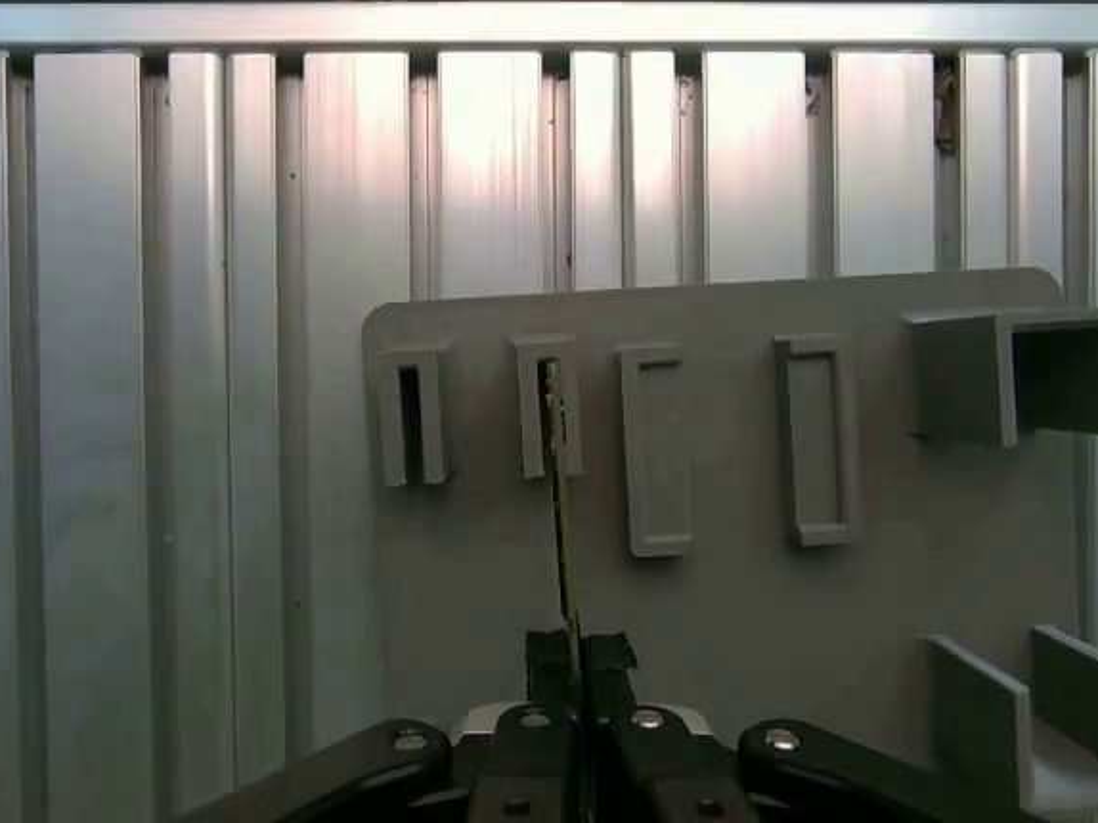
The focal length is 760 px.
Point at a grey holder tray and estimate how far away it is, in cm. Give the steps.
Position in the image: (821, 473)
Opposite edges: (379, 542), (1074, 542)
Size in pixels = 1074 - 379 = 695 px
Real size ~ 20.6 cm
Distance from the camera = focal length * real size / size in pixels = 760 * 20.6 / 695 = 22.5 cm
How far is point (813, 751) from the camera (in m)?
0.103
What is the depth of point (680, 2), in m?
0.227
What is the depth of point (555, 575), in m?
0.219
